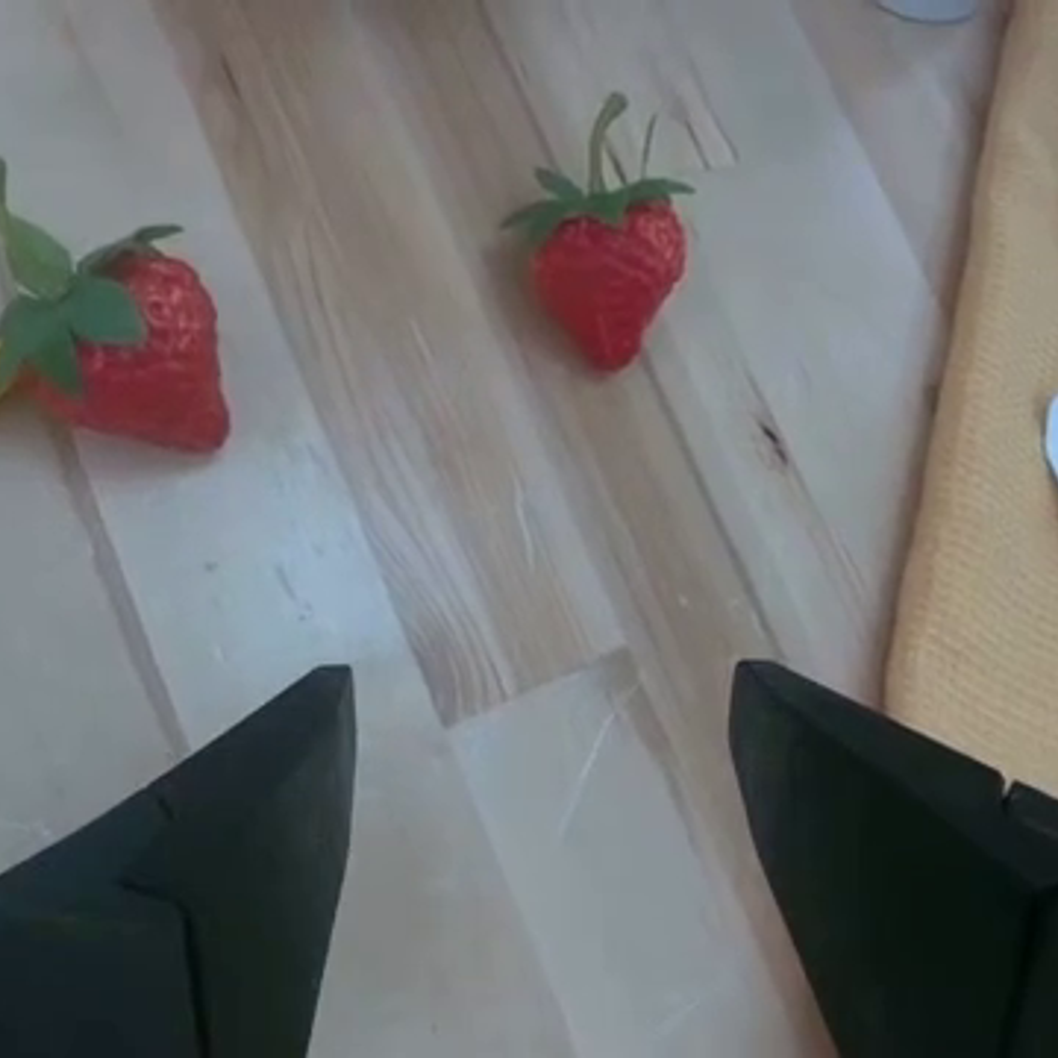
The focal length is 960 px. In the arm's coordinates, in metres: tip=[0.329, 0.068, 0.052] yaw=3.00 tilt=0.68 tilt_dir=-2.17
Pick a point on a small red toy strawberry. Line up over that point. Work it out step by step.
Small red toy strawberry: pixel (606, 233)
Spot straight below the gripper: (385, 724)
Error right in the picture ≈ 0.036 m
Error up in the picture ≈ 0.094 m
Picture right, in the arm's axes = (cos(yaw), sin(yaw)) = (cos(3.00), sin(3.00)) = (-0.990, 0.141)
Picture up, in the arm's axes = (-sin(yaw), cos(yaw)) = (-0.141, -0.990)
Move = error right * picture right + error up * picture up = 0.036 * (-0.990, 0.141) + 0.094 * (-0.141, -0.990) = (-0.049, -0.088) m
Goal = tip + move = (0.329, 0.068) + (-0.049, -0.088) = (0.280, -0.020) m
Length of the move = sqrt((-0.049)^2 + (-0.088)^2) = 0.101 m
Lined up before moving (within 0.02 m)? 0.101 >= 0.02, so no
